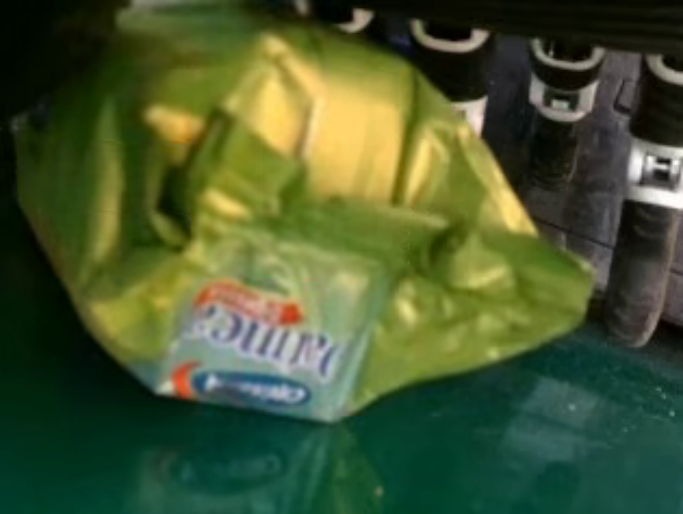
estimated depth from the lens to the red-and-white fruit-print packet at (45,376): red-and-white fruit-print packet not found
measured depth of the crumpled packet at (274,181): 7.9 cm
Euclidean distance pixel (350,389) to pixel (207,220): 3.2 cm
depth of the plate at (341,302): not in frame
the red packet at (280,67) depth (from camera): no red packet visible
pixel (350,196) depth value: 8.7 cm
